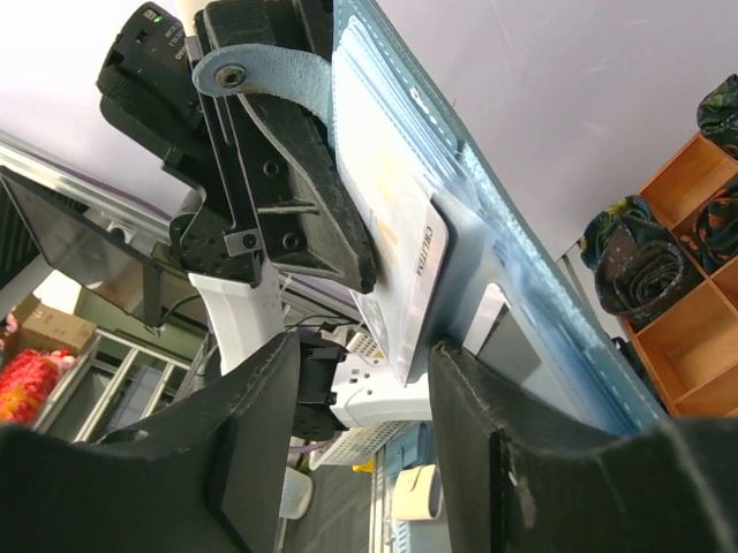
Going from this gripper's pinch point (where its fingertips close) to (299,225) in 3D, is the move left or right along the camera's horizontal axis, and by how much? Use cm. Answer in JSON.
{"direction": "left", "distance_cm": 2.5}

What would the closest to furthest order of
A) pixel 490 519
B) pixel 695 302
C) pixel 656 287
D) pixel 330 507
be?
pixel 490 519 → pixel 695 302 → pixel 656 287 → pixel 330 507

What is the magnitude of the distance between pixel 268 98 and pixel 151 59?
0.368ft

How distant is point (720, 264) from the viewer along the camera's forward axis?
43.5 cm

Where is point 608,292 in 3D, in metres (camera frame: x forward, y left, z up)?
(0.516, -0.249, -0.016)

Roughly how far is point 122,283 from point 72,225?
124mm

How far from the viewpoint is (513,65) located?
577 mm

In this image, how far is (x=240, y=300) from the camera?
0.368 metres

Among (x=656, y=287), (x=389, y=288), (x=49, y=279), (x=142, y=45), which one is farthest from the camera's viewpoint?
(x=49, y=279)

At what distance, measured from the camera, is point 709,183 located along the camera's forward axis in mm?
531

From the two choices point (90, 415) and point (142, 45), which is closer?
point (142, 45)

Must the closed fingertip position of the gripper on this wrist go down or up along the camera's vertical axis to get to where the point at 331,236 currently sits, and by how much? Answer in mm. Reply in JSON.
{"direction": "up", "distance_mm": 33}

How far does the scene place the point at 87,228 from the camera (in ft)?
1.848

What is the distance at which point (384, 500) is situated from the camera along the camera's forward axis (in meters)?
0.851

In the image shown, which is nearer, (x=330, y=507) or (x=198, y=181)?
(x=198, y=181)

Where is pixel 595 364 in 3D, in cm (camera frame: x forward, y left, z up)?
(8.7, -4.0, -1.6)

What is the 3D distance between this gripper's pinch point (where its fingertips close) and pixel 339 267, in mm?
31

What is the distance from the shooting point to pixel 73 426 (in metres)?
3.673

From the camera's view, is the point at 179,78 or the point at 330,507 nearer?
the point at 179,78

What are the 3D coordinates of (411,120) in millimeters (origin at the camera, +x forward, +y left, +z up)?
(112, -9, 35)

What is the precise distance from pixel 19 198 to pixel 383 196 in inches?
24.58

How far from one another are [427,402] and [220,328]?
197 millimetres

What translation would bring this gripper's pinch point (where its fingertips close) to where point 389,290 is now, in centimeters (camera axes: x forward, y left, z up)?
(0.1, -0.8, 1.6)

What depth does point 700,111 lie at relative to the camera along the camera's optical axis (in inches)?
19.13

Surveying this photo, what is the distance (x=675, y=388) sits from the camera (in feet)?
1.435

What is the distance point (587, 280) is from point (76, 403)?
4.114 metres

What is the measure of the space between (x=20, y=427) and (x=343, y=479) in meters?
3.447
